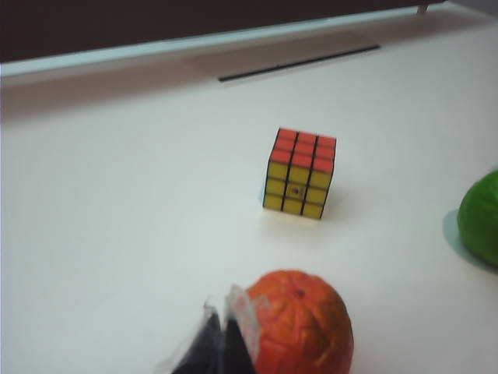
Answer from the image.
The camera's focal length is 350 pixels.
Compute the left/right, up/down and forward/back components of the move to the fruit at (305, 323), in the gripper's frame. Right: 3.4 cm, then down: 7.0 cm, then forward: 6.1 cm
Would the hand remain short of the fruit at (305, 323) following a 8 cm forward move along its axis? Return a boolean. False
